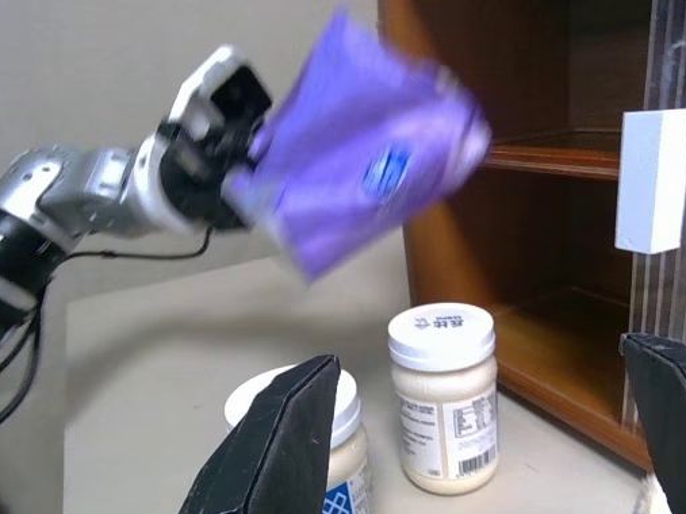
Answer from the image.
Prompt: teleop here, will the white bottle located at (443,344) fit between the pads at 8.9 cm open? (yes/no)
Response: Yes

Prompt: In the real world, how long is the white bottle located at (443,344) (centimeters)?
Response: 9.7 cm

